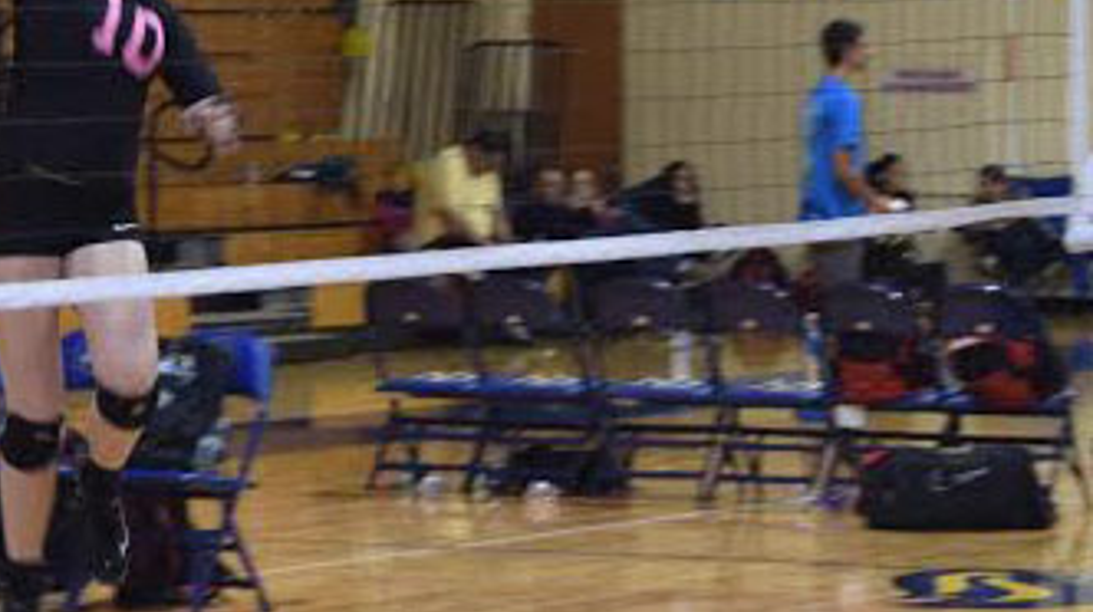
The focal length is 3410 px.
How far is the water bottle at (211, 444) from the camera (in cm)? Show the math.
Edge pixels: (218, 420), (207, 470)
Physical size ~ 16.3 cm
Size in pixels = sqrt((218 - 207)**2 + (470 - 420)**2) = 51 px
Distance = focal length * physical size / size in pixels = 3410 * 16.3 / 51 = 1089.9 cm
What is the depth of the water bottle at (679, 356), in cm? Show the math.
Edge pixels: (681, 330), (681, 382)
Physical size ~ 23.5 cm
Size in pixels = 382 - 330 = 52 px
Distance = focal length * physical size / size in pixels = 3410 * 23.5 / 52 = 1541.1 cm
